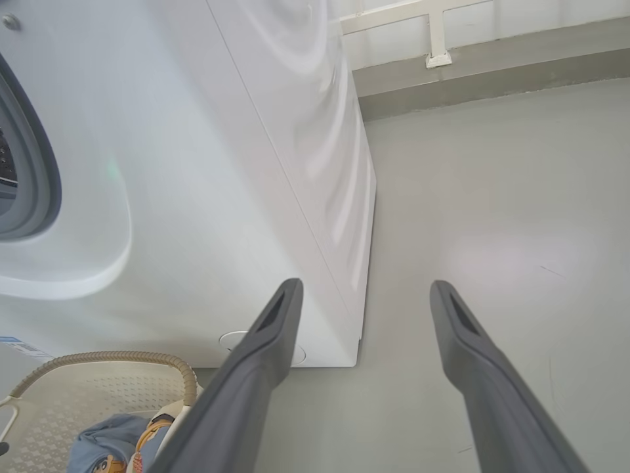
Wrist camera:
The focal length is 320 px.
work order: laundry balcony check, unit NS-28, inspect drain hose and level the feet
Q1. Which of these two is further from the camera: the spot at pixel 161,66, the washing machine at 199,165?
A1. The washing machine at 199,165

Q2. which is nearer, the spot at pixel 139,344 or the spot at pixel 58,171
A2. The spot at pixel 58,171

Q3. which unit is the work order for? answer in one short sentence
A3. the work order is for unit NS-28.

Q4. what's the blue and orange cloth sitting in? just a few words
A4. in a beige basket

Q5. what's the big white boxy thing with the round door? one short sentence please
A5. it's a front-loading washing machine.

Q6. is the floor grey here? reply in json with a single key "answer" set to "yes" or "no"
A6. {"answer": "yes"}

